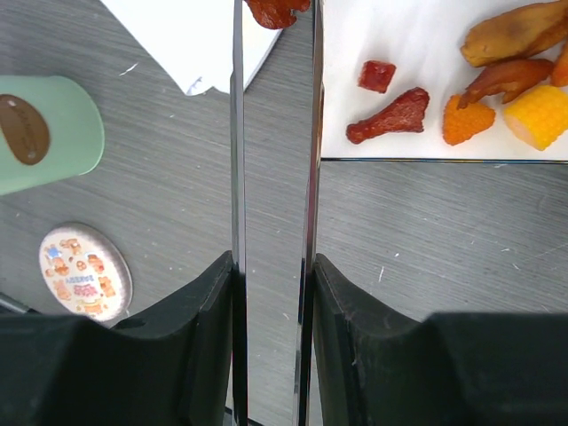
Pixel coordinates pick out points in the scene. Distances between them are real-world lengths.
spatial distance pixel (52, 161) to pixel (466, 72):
13.9 inches
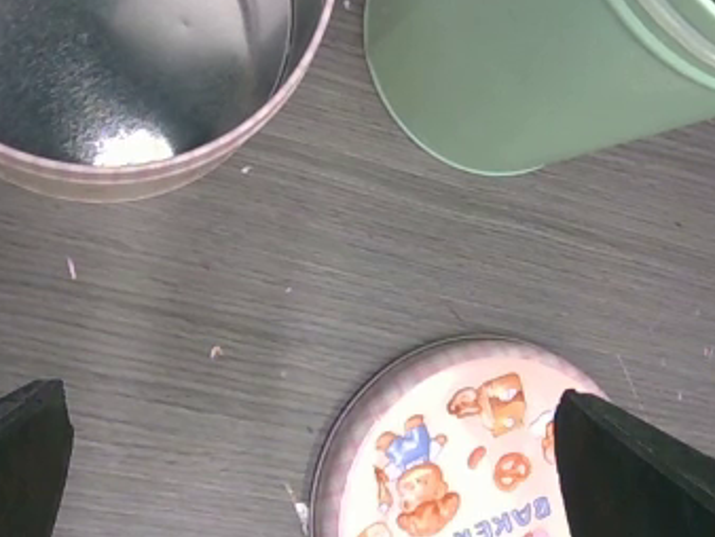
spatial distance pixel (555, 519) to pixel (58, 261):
8.1 inches
